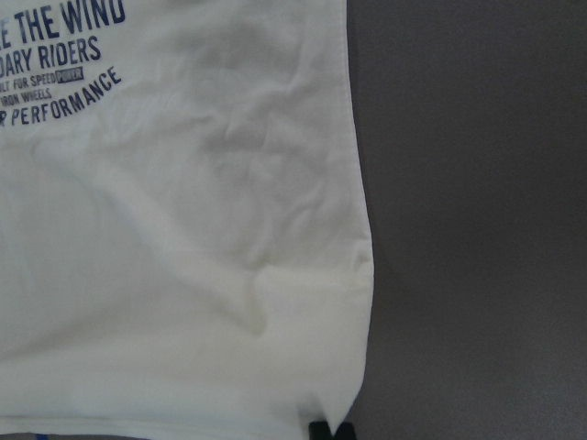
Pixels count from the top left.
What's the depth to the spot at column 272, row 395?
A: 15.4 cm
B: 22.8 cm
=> B
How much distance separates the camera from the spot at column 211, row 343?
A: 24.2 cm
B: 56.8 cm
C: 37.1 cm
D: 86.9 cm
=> A
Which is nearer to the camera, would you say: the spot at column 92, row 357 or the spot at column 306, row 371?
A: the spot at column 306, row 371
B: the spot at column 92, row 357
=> A
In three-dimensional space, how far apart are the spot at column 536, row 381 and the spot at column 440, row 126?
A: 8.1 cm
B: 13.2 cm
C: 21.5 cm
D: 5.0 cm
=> B
